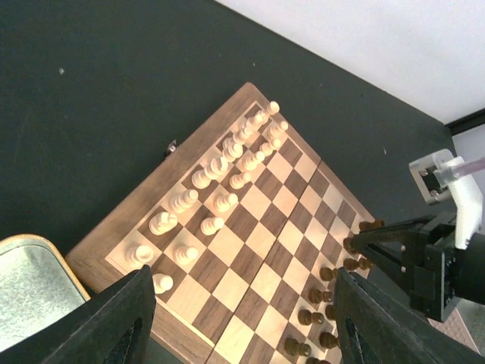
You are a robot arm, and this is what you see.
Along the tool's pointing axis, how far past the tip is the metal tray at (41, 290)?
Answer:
About 9.4 centimetres
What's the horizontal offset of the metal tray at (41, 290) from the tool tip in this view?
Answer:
Left: 15.7 centimetres
